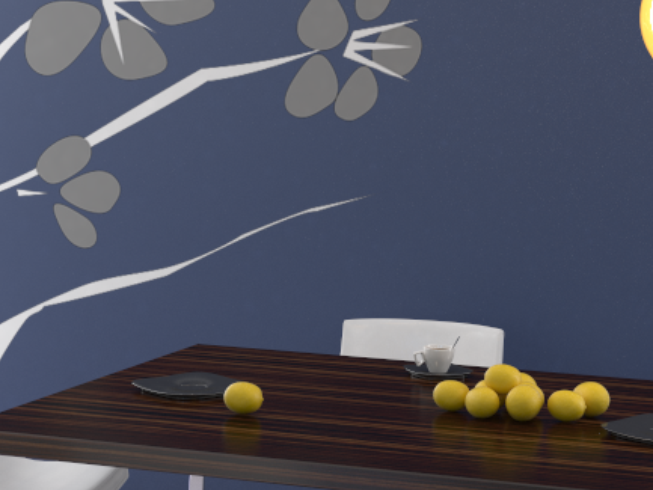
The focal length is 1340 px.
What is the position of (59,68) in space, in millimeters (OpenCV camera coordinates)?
(-975, -651, 5001)

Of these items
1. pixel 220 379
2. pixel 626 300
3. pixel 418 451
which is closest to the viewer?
pixel 418 451

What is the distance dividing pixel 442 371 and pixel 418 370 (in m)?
0.06

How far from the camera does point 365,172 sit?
4.65 m

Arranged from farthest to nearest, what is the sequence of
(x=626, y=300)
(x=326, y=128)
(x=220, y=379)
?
(x=326, y=128) → (x=626, y=300) → (x=220, y=379)

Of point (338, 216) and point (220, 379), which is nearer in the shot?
point (220, 379)

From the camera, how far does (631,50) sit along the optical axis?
4312mm

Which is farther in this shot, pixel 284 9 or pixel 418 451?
pixel 284 9

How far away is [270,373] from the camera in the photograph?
342 centimetres

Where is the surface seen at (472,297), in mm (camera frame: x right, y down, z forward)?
(498, 180, 4555)

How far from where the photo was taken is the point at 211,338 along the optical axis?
16.0 ft

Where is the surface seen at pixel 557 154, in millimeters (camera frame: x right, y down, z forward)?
(770, -300, 4419)

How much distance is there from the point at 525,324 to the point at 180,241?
4.21ft

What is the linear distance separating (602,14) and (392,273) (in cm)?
114

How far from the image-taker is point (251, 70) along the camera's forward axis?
4.76 metres

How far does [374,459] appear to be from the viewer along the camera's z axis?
2569 mm

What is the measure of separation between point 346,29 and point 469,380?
1.69 metres

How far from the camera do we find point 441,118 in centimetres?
454

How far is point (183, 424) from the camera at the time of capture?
2833 mm

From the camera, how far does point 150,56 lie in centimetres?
488

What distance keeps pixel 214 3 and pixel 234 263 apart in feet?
3.04

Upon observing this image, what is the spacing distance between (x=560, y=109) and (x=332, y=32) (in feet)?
2.79

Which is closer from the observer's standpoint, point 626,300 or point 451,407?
point 451,407
